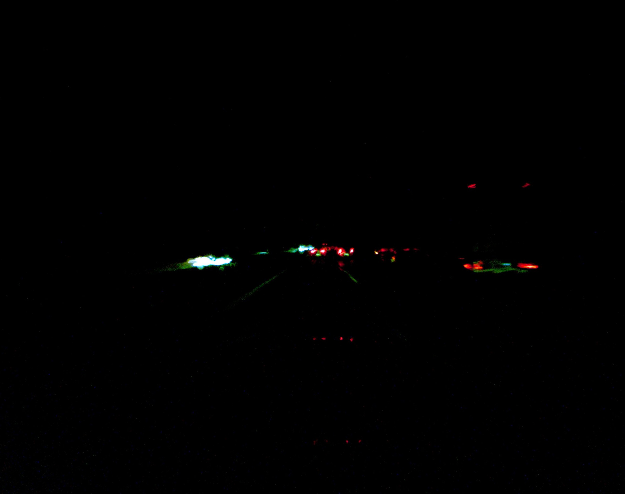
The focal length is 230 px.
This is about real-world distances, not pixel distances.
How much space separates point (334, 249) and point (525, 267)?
1800 inches

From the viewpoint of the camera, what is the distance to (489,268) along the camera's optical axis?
8.71 m

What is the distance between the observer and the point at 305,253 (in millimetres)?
29844

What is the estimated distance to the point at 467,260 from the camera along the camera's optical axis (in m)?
9.57

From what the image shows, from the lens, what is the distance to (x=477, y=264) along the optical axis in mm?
9713

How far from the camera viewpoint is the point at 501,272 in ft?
28.4

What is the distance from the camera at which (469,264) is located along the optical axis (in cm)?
949

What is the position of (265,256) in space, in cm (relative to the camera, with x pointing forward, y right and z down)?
(1800, -399, 82)

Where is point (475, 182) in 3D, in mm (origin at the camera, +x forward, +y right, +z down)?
(9248, 6266, -2446)

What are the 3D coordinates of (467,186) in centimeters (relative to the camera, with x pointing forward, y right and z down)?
(974, 626, -244)

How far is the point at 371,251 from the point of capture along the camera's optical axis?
179ft

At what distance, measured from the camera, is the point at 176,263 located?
8748 mm

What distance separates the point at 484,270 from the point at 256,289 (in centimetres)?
853

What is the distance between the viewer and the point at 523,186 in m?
8.76
